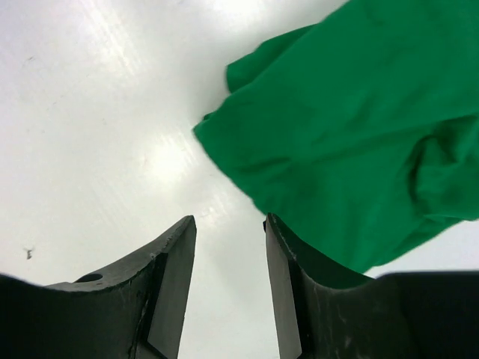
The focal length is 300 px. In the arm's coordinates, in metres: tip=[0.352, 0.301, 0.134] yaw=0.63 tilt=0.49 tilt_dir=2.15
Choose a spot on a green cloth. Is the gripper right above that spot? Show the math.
Green cloth: pixel (345, 129)
Spot straight below the gripper: (231, 167)
Offset right in the picture ~ 0.076 m
Offset up in the picture ~ 0.033 m
Picture right, in the arm's axes = (cos(yaw), sin(yaw)) = (cos(0.63), sin(0.63)) = (0.808, 0.589)
Picture up, in the arm's axes = (-sin(yaw), cos(yaw)) = (-0.589, 0.808)
Move = offset right * picture right + offset up * picture up = 0.076 * (0.808, 0.589) + 0.033 * (-0.589, 0.808) = (0.042, 0.071) m
Goal = tip + move = (0.352, 0.301) + (0.042, 0.071) = (0.394, 0.372) m
Length of the move = sqrt(0.042**2 + 0.071**2) = 0.082 m
Lined up (within 0.02 m)? 0.082 >= 0.02, so no
